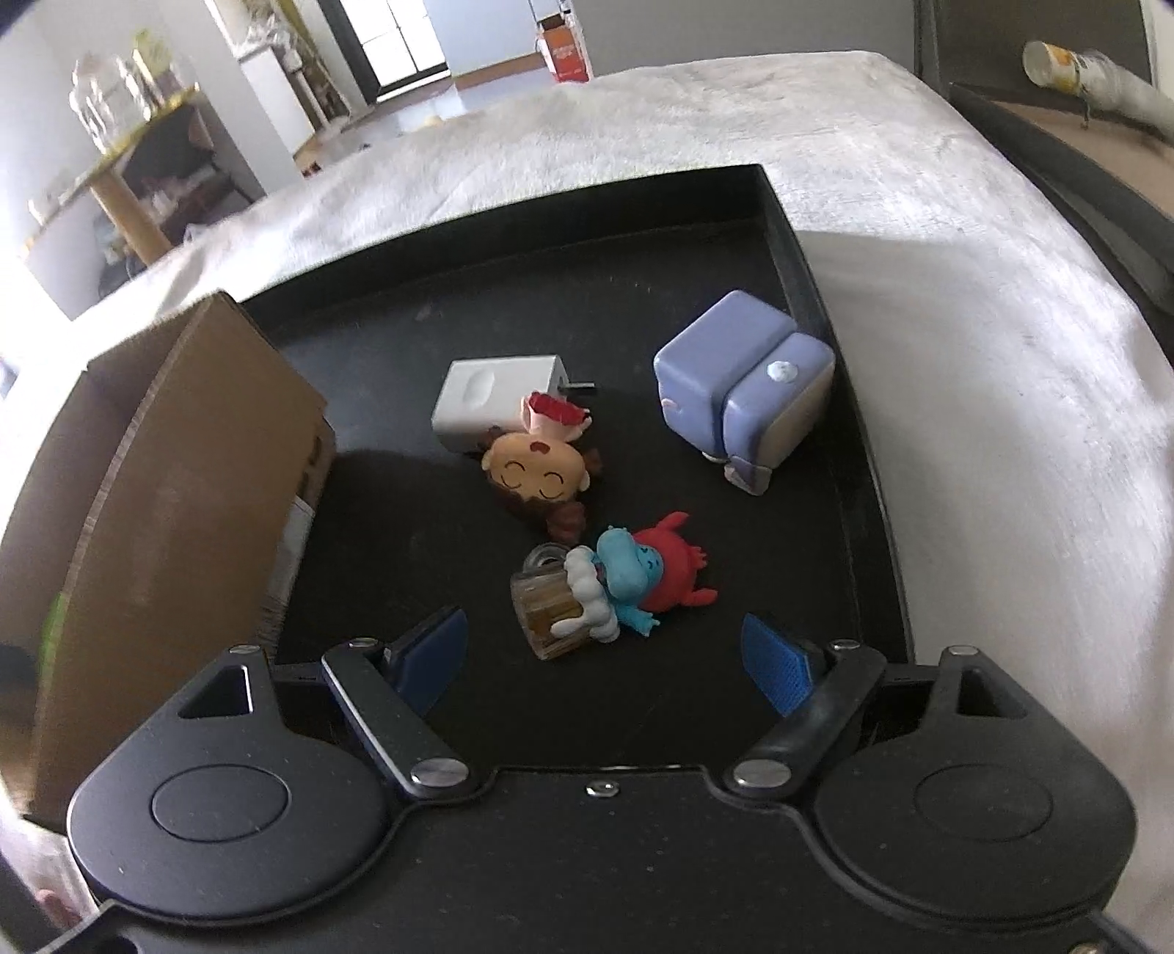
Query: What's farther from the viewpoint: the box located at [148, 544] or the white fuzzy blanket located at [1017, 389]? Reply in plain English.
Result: Measured from the camera, the farther of the box located at [148, 544] and the white fuzzy blanket is the white fuzzy blanket.
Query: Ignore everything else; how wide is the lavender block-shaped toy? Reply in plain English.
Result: The lavender block-shaped toy is approximately 53 millimetres in width.
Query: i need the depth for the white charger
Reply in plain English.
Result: Looking through the camera, the white charger is about 213 millimetres away.
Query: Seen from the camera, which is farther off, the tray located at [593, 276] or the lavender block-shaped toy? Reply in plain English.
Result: Of the tray located at [593, 276] and the lavender block-shaped toy, the one farther from the camera is the tray.
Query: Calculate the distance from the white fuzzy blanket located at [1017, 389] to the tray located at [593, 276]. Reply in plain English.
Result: The actual distance between the white fuzzy blanket located at [1017, 389] and the tray located at [593, 276] is close to 208 millimetres.
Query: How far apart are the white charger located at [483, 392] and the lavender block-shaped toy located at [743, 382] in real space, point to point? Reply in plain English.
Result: In the real scene, the white charger located at [483, 392] and the lavender block-shaped toy located at [743, 382] are separated by 105 millimetres, point to point.
